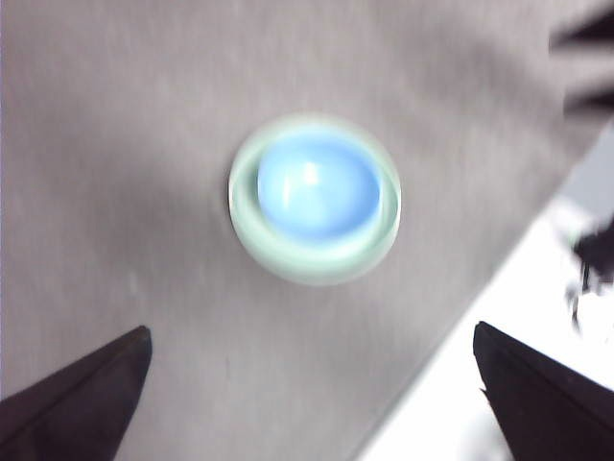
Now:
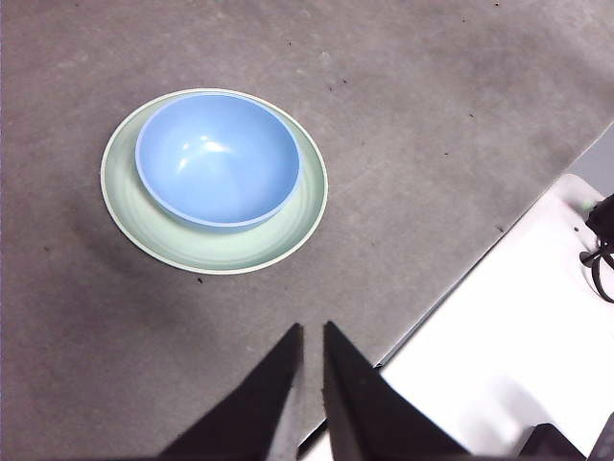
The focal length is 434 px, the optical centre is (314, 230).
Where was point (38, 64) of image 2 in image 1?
[59, 184]
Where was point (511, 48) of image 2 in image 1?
[499, 64]
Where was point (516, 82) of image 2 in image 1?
[504, 105]
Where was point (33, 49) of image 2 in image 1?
[50, 168]
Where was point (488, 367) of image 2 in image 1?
[480, 411]
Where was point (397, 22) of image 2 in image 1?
[382, 60]
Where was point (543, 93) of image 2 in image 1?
[532, 112]
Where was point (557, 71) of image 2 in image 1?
[547, 82]
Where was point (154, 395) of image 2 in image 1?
out of view
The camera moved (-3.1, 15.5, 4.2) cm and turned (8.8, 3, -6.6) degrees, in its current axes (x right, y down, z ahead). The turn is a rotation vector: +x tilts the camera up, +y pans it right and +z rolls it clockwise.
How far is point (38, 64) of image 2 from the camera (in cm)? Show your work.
In image 1: (59, 184)
Lens distortion: small
Corrected for the turn = (59, 184) rotated by (-8.8, -3, 6.6) degrees = (34, 219)
Disparity in y = 219 − 64 = 155 px
Pixels from centre = 219 − 230 = -11 px
Depth = (focal length × move down − pixels from centre × move ahead) / disparity = (434 × 15.5 − (-11) × 4.2) / 155 = (6727 − (-46.2)) / 155 = 6773.2 / 155 = 43.7 cm
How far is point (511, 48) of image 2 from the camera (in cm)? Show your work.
In image 1: (499, 64)
Lens distortion: small
Corrected for the turn = (499, 64) rotated by (-8.8, -3, 6.6) degrees = (479, 159)
Disparity in y = 159 − 48 = 111 px
Pixels from centre = 159 − 230 = -71 px
Depth = (focal length × move down − pixels from centre × move ahead) / disparity = (434 × 15.5 − (-71) × 4.2) / 111 = (6727 − (-298.2)) / 111 = 7025.2 / 111 = 63.3 cm
